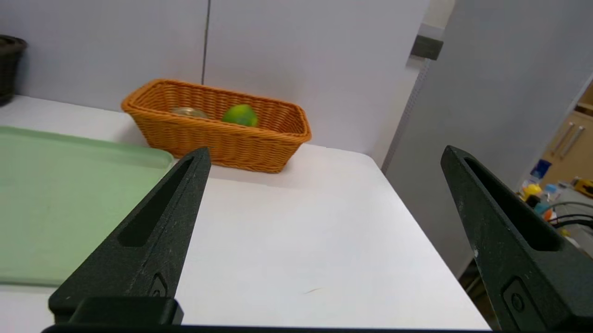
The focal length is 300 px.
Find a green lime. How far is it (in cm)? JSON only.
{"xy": [239, 114], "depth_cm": 53.7}
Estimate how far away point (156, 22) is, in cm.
54.6
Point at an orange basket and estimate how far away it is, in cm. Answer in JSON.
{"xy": [250, 148], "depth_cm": 48.5}
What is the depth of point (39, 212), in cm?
32.5
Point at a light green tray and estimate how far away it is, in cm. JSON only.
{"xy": [77, 181], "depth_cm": 38.3}
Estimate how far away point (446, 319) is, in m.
0.327
